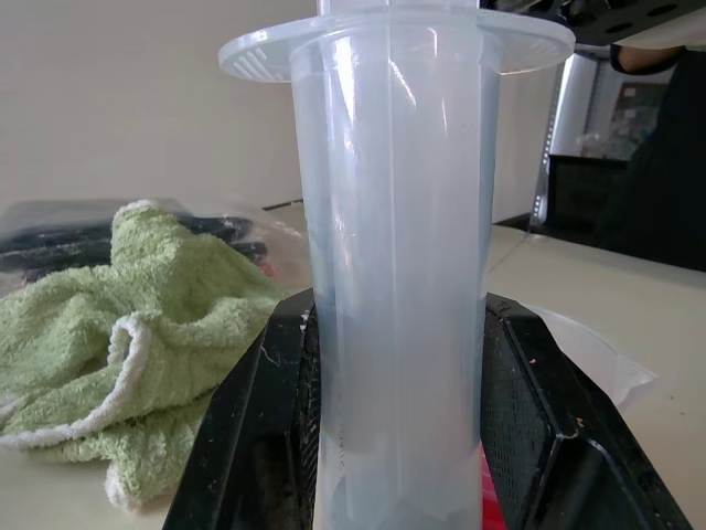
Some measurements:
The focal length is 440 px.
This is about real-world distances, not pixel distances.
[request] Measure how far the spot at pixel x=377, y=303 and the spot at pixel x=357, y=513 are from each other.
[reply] roughly 0.05 m
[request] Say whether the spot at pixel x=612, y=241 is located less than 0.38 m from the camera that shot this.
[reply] nope
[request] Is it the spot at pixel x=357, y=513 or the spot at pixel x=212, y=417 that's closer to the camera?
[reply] the spot at pixel x=212, y=417
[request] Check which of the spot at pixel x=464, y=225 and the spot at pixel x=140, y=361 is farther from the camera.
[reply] the spot at pixel x=140, y=361
